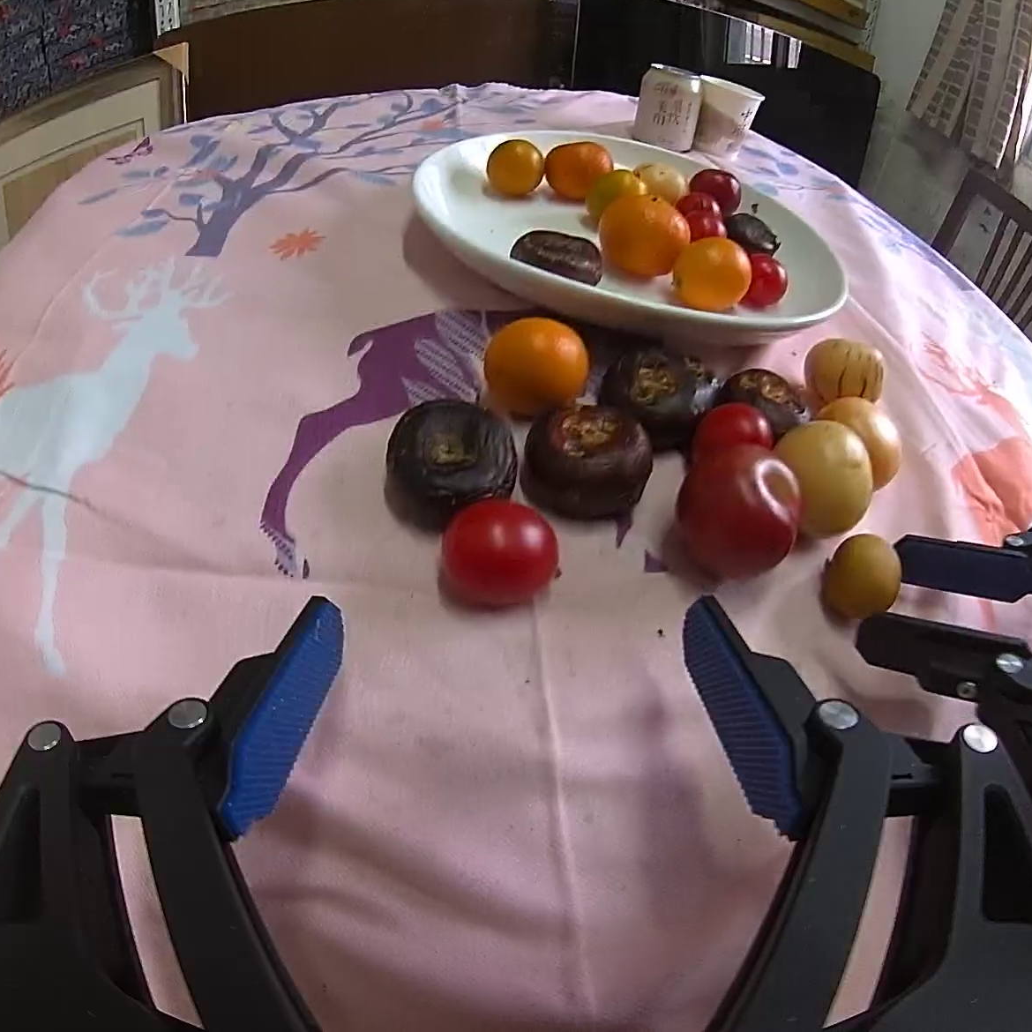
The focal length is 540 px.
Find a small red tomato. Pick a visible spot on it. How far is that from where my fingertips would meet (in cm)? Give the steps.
Where the fingertips would meet: pixel (510, 607), depth ≈ 13.1 cm
Small red tomato: pixel (498, 552), depth ≈ 13.8 cm
Forward = object depth - fingertip depth = 13.8 - 13.1 = 0.7 cm
Right of the fingertips ≈ -0.3 cm
Down from the fingertips ≈ -1.3 cm
Total distance = √(forward² + right² + down²) = √(0.7² + (-0.3)² + (-1.3)²) = 1.5 cm
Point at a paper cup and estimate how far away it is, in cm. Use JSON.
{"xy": [732, 115], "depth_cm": 44.5}
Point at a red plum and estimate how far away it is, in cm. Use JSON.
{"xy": [736, 508], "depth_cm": 14.0}
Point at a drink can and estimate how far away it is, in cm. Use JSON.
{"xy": [668, 107], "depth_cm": 44.1}
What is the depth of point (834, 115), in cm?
109.6
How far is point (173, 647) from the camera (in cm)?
12.6
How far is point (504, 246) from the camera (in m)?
0.272
